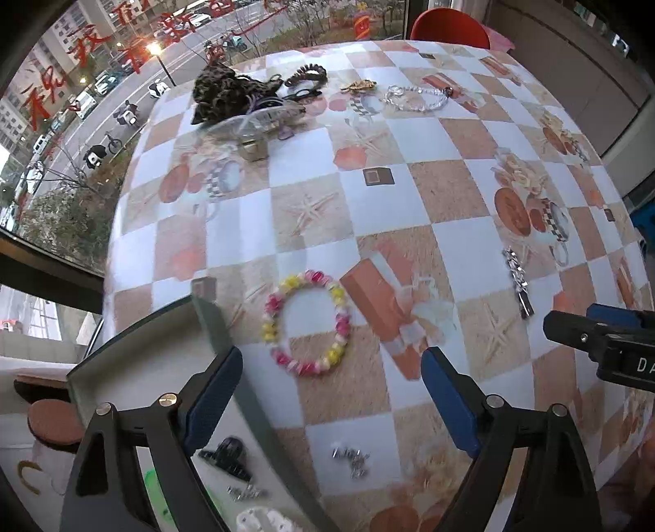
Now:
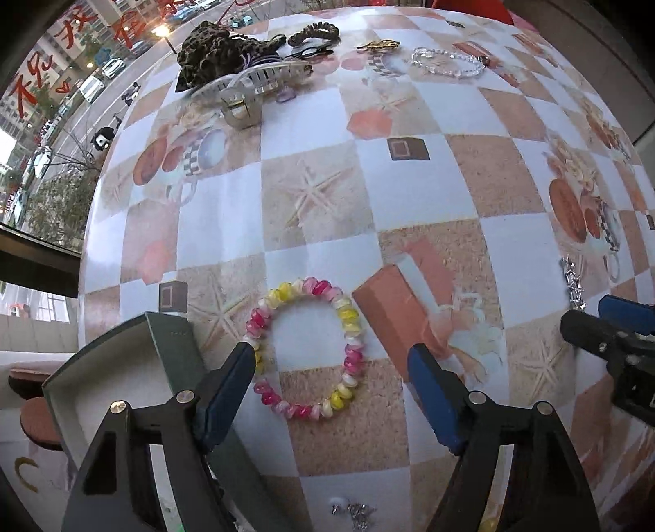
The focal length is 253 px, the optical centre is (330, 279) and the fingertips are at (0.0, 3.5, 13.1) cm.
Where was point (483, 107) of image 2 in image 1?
[441, 136]
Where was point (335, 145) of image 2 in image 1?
[325, 175]
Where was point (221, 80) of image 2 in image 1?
[234, 119]
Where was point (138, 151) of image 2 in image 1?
[162, 174]
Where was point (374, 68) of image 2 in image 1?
[354, 108]
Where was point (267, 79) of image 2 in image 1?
[270, 119]
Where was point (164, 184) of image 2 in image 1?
[191, 203]
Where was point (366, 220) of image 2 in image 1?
[348, 229]
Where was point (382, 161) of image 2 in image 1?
[359, 186]
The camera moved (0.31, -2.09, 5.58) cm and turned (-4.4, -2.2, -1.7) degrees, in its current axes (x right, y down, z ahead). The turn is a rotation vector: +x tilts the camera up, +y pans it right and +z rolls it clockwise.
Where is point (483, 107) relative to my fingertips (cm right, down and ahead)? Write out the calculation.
Match in image 1: (441, 136)
Lens distortion: too large to triangulate
Estimated depth: about 14.4 cm
Right of the camera: about 12.7 cm
Down from the camera: about -14.3 cm
From the fingertips = (right, down, depth) - fingertips = (12.7, -14.3, 14.4) - (0.0, 3.5, 13.1) = (12.7, -17.8, 1.3) cm
Would the fingertips close on that exact spot? no
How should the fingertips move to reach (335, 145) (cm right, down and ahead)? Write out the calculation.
Match in image 1: (325, 175)
Lens distortion: too large to triangulate
Estimated depth: about 14.8 cm
Right of the camera: about 0.4 cm
Down from the camera: about -8.8 cm
From the fingertips = (right, down, depth) - fingertips = (0.4, -8.8, 14.8) - (0.0, 3.5, 13.1) = (0.4, -12.3, 1.7) cm
Would the fingertips close on that exact spot? no
